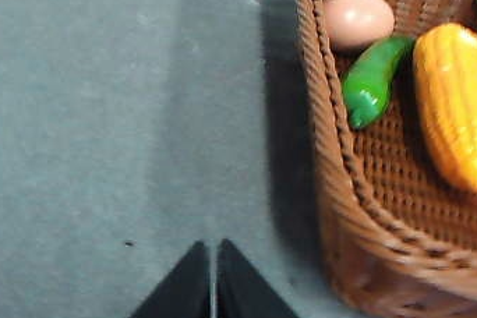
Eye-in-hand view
If the camera panned left, would the green pepper at (370, 81)'s distance from the centre of the view grow?

yes

If the green pepper at (370, 81) is tapped gently on its left side as the camera sees it, so it shifts a bit, are the corn and the green pepper at (370, 81) closer together or further apart afterwards?

closer together

Suppose a toy car drives from the corn straight to the photo's left side. Does it have to cross the middle of the photo?

yes

